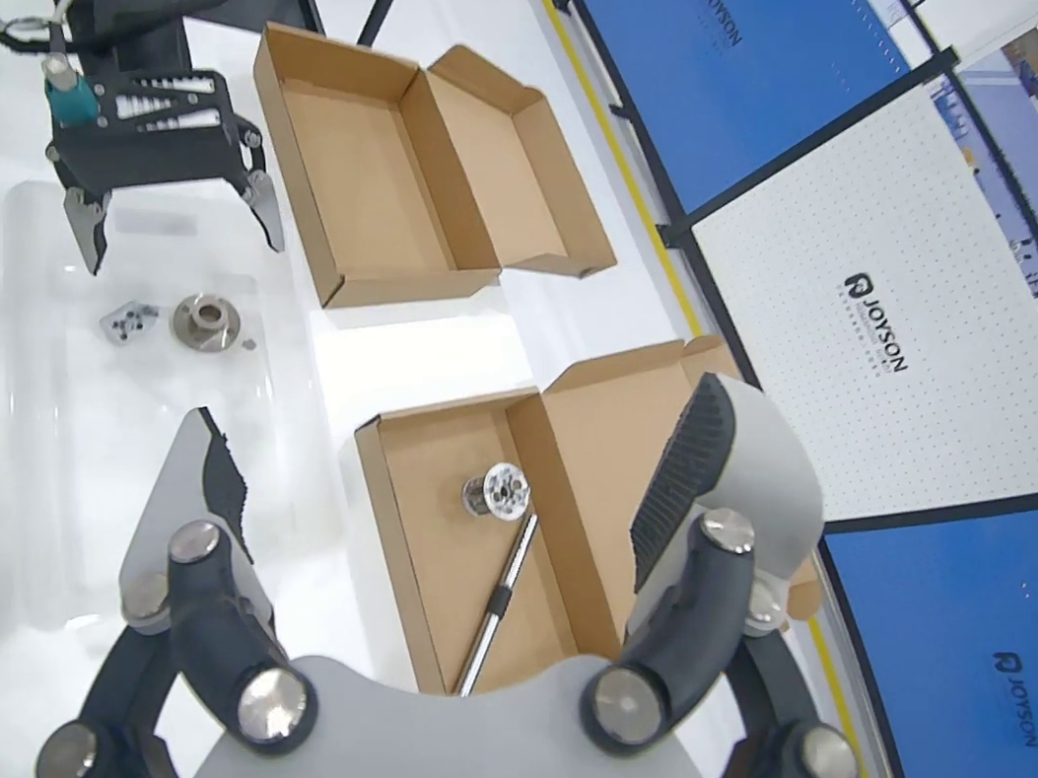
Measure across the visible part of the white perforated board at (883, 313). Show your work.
Physical span ~ 127.1 cm
Edge pixels: (809, 153), (971, 500)
Span in the image = sqrt((971 - 809)**2 + (500 - 153)**2) = 383 px
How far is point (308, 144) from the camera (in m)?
0.55
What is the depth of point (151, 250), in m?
0.42
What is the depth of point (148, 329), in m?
0.40
